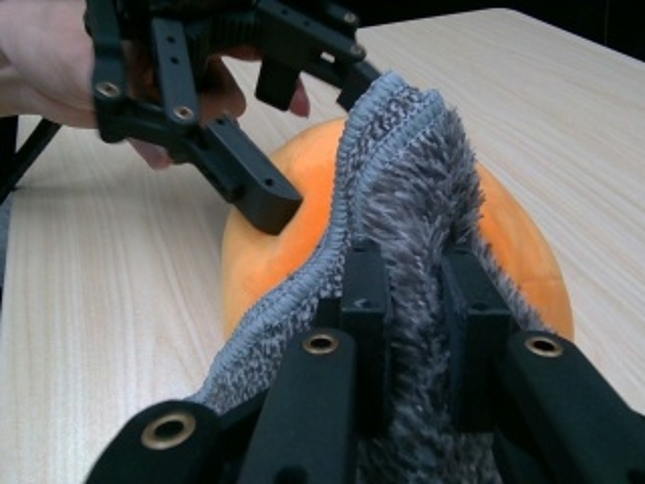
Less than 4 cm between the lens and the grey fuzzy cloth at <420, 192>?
no

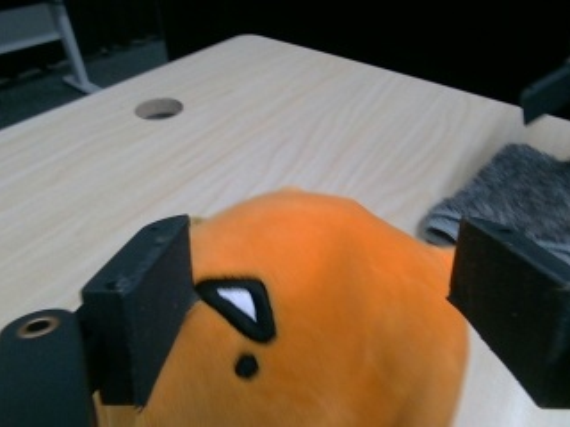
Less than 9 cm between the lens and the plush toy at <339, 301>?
no

